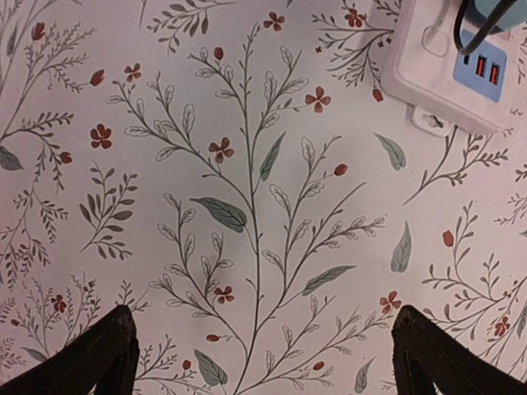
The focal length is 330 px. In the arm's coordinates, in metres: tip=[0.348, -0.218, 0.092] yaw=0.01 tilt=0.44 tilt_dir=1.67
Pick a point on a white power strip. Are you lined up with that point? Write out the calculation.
White power strip: pixel (425, 68)
Spot straight below the gripper: (270, 251)
Gap right in the image ≈ 0.081 m
Gap up in the image ≈ 0.100 m
Image right, in the arm's axes = (cos(yaw), sin(yaw)) = (cos(0.01), sin(0.01)) = (1.000, 0.010)
Image up, in the arm's axes = (-sin(yaw), cos(yaw)) = (-0.010, 1.000)
Move = gap right * image right + gap up * image up = 0.081 * (1.000, 0.010) + 0.100 * (-0.010, 1.000) = (0.080, 0.101) m
New position = tip + move = (0.348, -0.218) + (0.080, 0.101) = (0.428, -0.117) m
Distance to move = sqrt(0.080^2 + 0.101^2) = 0.129 m
Lined up (within 0.02 m)? 0.129 >= 0.02, so no
